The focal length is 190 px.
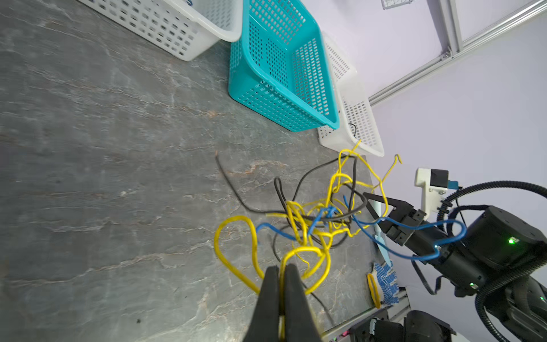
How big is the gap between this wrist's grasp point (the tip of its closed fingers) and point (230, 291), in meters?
0.21

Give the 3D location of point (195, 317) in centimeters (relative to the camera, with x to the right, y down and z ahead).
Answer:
(-9.5, 16.3, 22.5)

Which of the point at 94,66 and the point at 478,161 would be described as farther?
the point at 478,161

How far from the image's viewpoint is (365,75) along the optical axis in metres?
0.80

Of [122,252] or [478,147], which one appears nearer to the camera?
[122,252]

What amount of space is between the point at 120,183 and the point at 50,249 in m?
0.07

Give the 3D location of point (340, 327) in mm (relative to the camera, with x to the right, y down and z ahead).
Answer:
(128, 303, 391)

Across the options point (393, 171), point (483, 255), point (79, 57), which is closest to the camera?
point (79, 57)

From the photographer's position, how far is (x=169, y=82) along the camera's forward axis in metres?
0.29

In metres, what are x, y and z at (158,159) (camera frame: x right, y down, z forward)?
(-0.154, -0.011, 0.249)

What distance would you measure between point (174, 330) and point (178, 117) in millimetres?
249

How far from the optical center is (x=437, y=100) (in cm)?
73.5

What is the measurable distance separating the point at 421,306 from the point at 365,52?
0.86 m

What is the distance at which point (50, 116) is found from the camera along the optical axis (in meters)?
0.19

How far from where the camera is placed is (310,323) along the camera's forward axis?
0.06 m

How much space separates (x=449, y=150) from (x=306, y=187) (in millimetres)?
596

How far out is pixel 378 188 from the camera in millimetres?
798

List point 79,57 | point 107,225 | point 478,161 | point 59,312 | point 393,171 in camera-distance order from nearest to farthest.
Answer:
point 59,312 → point 107,225 → point 79,57 → point 478,161 → point 393,171

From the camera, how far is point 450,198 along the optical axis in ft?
1.06

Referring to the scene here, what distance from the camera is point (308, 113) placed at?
1.163 feet

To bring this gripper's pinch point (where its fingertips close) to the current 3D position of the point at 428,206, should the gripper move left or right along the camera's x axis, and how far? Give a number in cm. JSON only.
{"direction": "right", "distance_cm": 26.4}

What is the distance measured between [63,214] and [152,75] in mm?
193

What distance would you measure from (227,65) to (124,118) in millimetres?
227

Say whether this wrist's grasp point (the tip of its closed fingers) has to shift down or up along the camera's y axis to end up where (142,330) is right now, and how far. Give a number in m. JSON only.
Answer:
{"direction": "down", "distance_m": 0.099}

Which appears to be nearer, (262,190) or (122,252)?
(122,252)

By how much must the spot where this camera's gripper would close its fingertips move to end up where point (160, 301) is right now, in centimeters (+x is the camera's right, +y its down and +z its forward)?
(-12.5, 8.3, 11.3)

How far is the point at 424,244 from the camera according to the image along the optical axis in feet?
1.03
